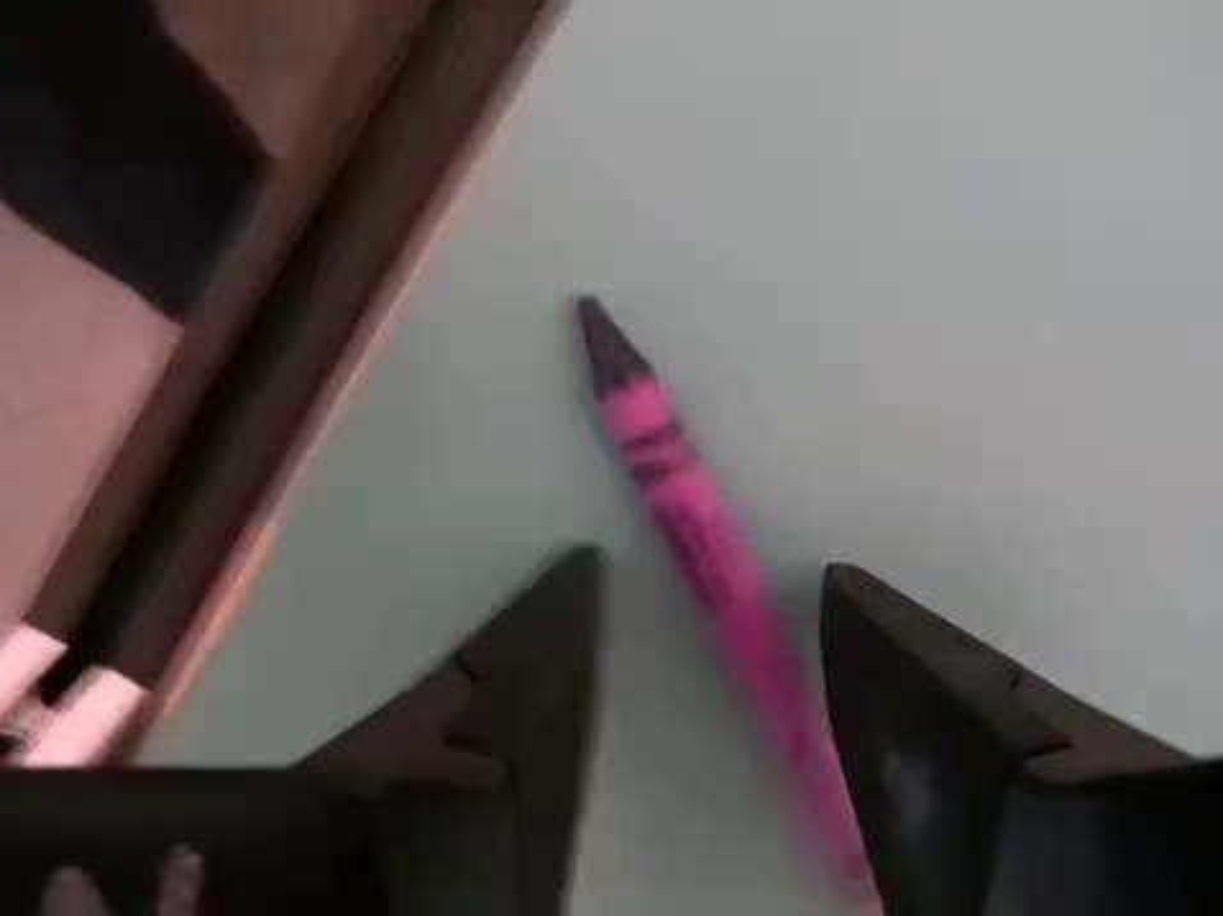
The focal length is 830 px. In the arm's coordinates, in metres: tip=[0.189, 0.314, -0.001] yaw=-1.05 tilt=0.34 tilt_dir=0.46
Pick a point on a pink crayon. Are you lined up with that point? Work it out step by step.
Pink crayon: pixel (666, 482)
Where the gripper would land: (699, 599)
Error right in the picture ~ -0.004 m
Error up in the picture ~ 0.015 m
Picture right, in the arm's axes = (cos(yaw), sin(yaw)) = (cos(-1.05), sin(-1.05)) = (0.498, -0.867)
Picture up, in the arm's axes = (-sin(yaw), cos(yaw)) = (0.867, 0.498)
Move = error right * picture right + error up * picture up = -0.004 * (0.498, -0.867) + 0.015 * (0.867, 0.498) = (0.011, 0.011) m
Goal = tip + move = (0.189, 0.314) + (0.011, 0.011) = (0.200, 0.325) m
Length of the move = sqrt(0.011**2 + 0.011**2) = 0.016 m
Lined up (within 0.02 m)? 0.016 < 0.02, so yes
